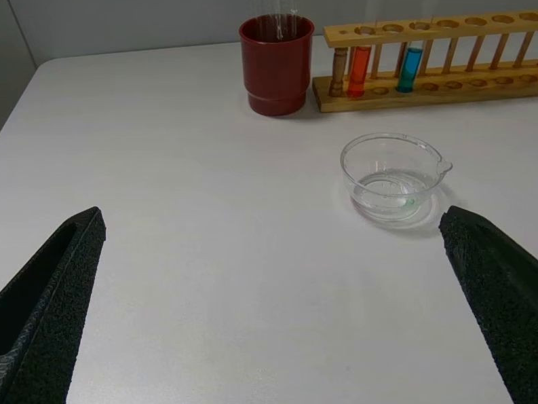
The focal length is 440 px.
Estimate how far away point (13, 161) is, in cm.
47.9
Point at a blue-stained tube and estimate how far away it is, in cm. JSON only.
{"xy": [412, 56], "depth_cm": 47.3}
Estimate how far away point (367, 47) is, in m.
0.464
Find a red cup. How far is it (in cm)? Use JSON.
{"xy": [277, 59], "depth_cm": 45.9}
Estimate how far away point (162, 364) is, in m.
0.305
